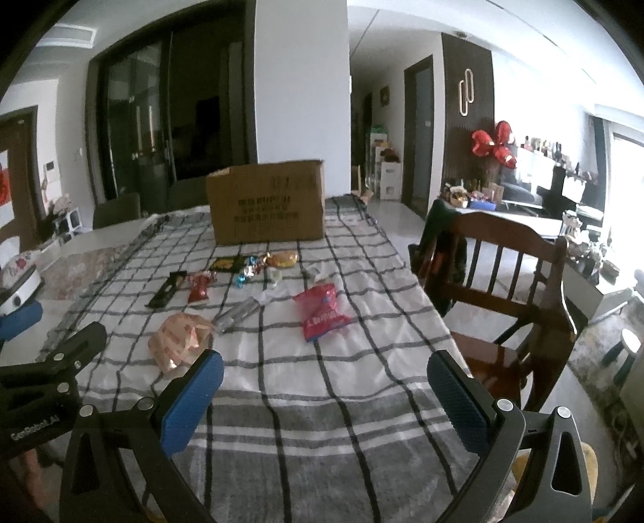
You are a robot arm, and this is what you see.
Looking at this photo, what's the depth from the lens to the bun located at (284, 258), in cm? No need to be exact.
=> 40 centimeters
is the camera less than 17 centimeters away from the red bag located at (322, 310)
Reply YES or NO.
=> NO
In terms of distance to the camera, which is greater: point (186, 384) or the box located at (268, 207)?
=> the box located at (268, 207)
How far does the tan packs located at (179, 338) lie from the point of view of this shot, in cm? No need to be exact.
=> 23 centimeters
